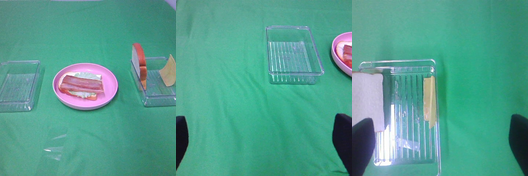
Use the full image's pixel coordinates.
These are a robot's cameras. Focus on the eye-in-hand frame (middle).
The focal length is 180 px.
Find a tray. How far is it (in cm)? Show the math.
Position in the image: (294, 51)
Opposite edges: (267, 56), (318, 53)
Apparent size = √((318 - 267)² + (56 - 53)²) = 51 px
True size ≈ 14.1 cm
Distance = focal length × true size / apparent size = 180 × 14.1 / 51 = 49.8 cm
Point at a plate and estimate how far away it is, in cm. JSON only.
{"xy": [344, 67], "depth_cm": 48.2}
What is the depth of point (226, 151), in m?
0.354
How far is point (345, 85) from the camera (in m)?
0.476
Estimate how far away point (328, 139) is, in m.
0.380
